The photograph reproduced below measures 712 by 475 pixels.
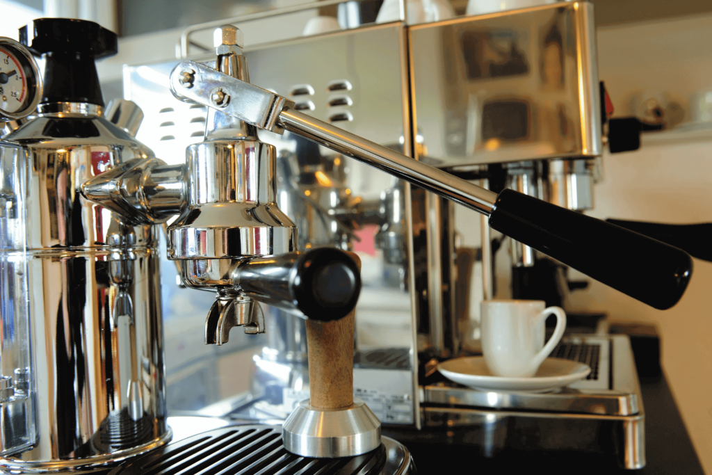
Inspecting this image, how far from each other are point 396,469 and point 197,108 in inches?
15.1

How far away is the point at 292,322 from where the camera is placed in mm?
526

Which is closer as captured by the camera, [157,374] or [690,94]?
[157,374]

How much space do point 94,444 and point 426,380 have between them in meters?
0.27

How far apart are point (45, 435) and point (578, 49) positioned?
0.47 metres

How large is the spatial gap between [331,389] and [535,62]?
0.31m

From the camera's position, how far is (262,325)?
30 centimetres

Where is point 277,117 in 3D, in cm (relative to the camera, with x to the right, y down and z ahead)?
(-4, -6, 30)

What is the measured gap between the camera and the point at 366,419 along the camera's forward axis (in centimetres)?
35

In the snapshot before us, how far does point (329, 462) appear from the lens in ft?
1.07

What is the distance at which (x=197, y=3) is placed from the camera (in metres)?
1.17

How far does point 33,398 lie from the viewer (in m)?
0.35

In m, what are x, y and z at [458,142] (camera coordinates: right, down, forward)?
(0.09, -0.08, 0.48)

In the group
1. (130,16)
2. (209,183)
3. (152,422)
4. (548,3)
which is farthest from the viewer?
(130,16)

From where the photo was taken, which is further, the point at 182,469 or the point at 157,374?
the point at 157,374

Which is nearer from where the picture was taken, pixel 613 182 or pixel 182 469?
pixel 182 469

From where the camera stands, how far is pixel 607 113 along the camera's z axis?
62cm

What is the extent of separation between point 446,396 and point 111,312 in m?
0.27

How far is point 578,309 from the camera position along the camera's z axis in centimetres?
94

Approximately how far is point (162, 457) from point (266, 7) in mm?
986

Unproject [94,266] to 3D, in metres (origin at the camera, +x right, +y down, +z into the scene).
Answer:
(-0.16, 0.02, 0.36)

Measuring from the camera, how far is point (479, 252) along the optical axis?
0.61 m

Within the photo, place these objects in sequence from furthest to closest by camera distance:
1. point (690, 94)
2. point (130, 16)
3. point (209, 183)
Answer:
point (130, 16) → point (690, 94) → point (209, 183)
